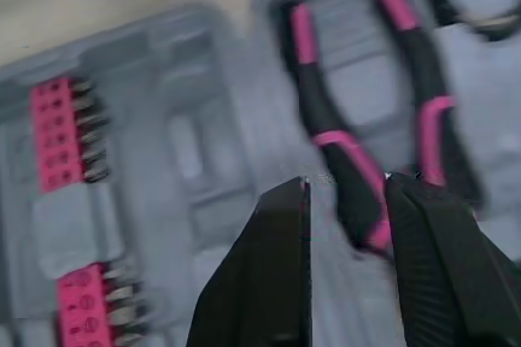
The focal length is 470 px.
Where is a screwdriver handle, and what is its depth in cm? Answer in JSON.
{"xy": [362, 210], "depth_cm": 15.7}
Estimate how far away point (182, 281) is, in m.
0.17
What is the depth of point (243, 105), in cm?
17.1
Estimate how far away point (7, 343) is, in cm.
15.8
